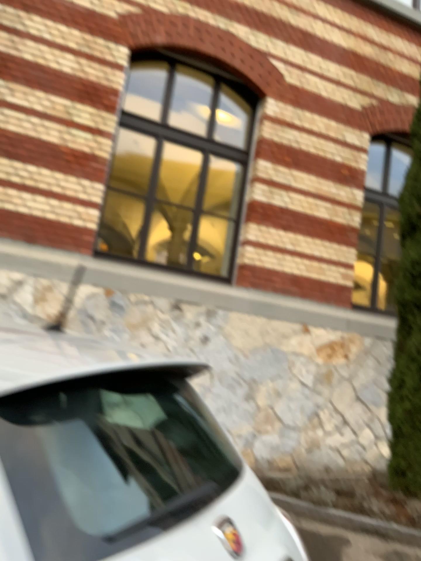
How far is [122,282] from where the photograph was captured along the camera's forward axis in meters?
4.78

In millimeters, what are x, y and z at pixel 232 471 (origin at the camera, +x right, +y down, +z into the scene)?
(72, 622, 1501)

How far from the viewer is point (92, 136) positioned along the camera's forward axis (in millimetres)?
4914

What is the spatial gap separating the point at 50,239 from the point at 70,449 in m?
3.93

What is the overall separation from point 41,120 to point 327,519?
451 centimetres

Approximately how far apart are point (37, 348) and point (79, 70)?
445 centimetres

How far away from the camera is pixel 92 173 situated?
4.90 metres

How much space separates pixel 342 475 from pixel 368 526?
1.94ft

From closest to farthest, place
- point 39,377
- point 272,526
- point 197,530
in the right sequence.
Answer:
point 39,377 < point 197,530 < point 272,526

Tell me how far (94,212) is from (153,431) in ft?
12.8

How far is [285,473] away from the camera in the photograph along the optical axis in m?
4.58

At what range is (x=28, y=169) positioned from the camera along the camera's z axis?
4648 mm

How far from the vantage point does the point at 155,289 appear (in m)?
4.96

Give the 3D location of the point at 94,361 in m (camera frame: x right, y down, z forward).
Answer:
(-0.28, 0.21, 1.16)

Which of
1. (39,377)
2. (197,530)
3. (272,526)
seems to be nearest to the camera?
(39,377)

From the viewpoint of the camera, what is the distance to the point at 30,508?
0.90 metres

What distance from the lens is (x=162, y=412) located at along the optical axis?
1.40m

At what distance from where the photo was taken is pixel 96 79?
4.94 metres

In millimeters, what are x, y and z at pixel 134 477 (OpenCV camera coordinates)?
(-183, 491, 1147)

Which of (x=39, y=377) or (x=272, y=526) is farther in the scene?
(x=272, y=526)

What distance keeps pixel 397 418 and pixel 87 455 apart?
3.95 m
